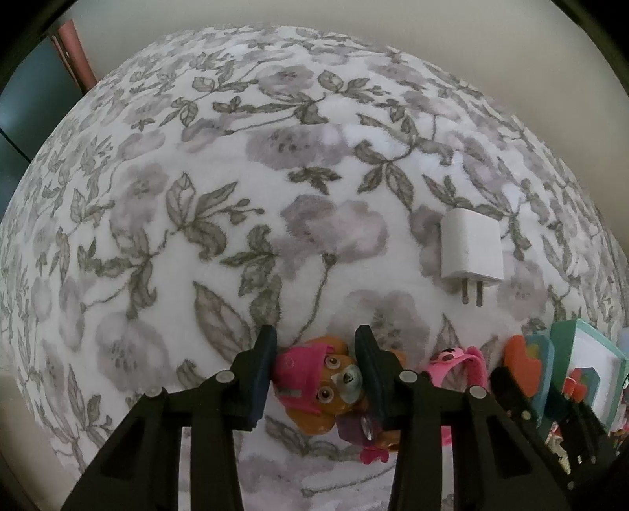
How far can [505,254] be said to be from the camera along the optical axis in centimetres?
14.6

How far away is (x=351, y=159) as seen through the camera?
0.526 feet

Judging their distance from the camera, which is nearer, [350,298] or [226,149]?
[350,298]

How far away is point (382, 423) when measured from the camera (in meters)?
0.062

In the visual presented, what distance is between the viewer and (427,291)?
13.7 cm

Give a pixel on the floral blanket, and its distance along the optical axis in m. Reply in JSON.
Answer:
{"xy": [236, 197], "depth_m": 0.149}

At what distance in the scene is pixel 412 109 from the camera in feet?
0.602

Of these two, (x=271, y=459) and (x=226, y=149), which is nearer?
(x=271, y=459)

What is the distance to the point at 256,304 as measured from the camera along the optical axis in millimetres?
132

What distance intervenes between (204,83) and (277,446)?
0.339 metres

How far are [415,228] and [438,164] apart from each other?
6.9cm

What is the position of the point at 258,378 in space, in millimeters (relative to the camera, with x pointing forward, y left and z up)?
(78, 19, -38)

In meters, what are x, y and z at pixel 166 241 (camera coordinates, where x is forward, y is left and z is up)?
(0.140, 0.098, 0.019)

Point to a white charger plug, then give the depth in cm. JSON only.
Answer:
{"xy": [470, 248], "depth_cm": 11.9}

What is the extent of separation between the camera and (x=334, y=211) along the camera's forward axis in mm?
149

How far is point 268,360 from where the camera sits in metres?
0.096

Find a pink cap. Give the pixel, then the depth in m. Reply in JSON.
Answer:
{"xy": [302, 376], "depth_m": 0.089}

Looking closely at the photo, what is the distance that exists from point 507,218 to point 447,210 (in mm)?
69

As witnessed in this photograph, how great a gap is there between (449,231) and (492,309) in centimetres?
6.7
